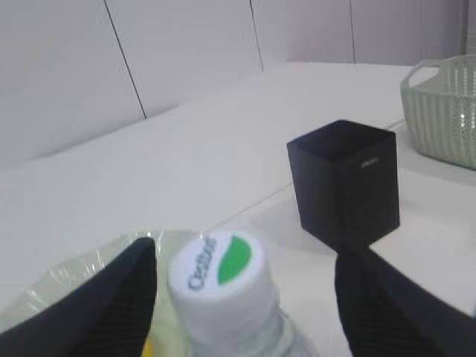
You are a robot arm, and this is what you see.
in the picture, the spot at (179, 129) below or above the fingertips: Above
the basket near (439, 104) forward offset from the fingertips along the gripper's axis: 0.32m
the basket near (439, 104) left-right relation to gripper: Right
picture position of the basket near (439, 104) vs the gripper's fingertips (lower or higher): Higher
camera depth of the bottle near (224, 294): 0.10m
